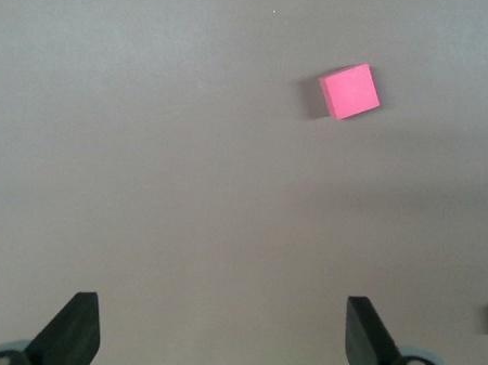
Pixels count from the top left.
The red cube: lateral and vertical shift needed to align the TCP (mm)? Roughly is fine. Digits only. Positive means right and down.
[+143, -119]
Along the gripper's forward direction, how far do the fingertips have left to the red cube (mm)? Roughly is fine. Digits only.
407
